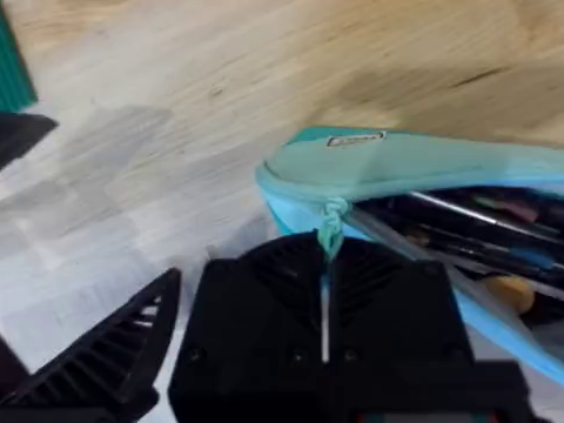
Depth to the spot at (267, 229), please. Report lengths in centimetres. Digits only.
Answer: 31.1
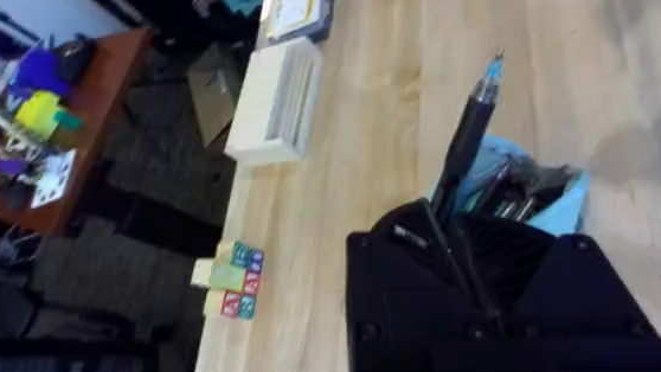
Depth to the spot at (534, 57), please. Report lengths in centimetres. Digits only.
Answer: 50.9
